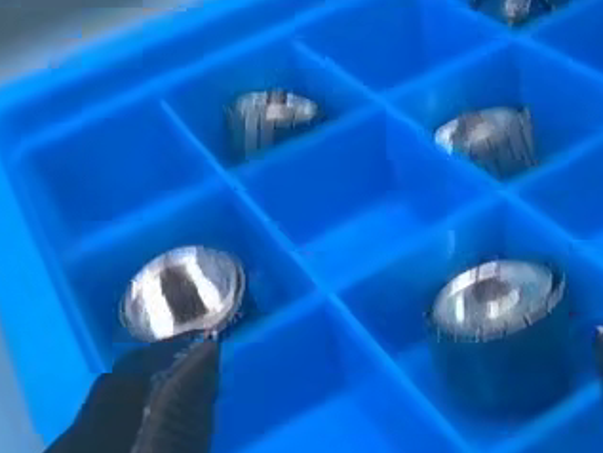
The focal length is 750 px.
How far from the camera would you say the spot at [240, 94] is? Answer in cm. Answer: Maybe 26.2 cm.
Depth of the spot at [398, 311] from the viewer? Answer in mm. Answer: The depth is 190 mm.
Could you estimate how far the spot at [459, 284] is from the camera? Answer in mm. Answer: It's roughly 182 mm from the lens.
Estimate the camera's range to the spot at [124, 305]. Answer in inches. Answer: Roughly 7.9 in.
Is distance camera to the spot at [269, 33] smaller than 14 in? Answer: yes
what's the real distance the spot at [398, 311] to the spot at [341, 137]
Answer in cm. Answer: About 6.5 cm, straight-line.
